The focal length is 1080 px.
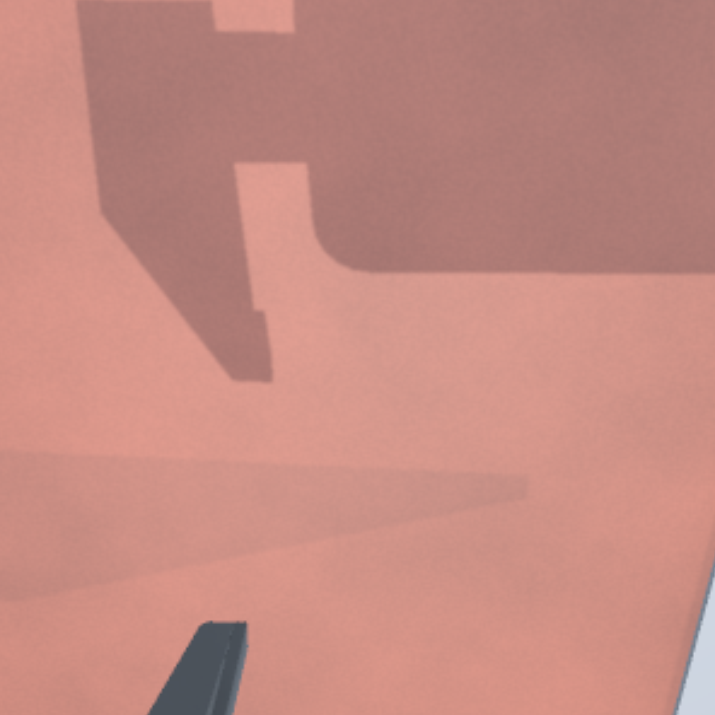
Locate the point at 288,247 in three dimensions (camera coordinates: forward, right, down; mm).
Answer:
(164, -10, -17)

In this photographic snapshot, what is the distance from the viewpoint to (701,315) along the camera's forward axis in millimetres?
167

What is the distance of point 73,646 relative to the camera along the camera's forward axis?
0.210 metres

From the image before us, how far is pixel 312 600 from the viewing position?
0.662ft

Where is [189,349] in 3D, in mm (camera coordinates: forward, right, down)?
(174, -26, -2)

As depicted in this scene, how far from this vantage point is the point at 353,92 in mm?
150

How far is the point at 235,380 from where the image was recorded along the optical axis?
0.177 m

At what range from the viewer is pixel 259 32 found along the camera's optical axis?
0.147 meters

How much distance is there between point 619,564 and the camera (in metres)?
0.195

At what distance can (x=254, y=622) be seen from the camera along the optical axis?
0.672 ft

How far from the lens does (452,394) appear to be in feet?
0.580
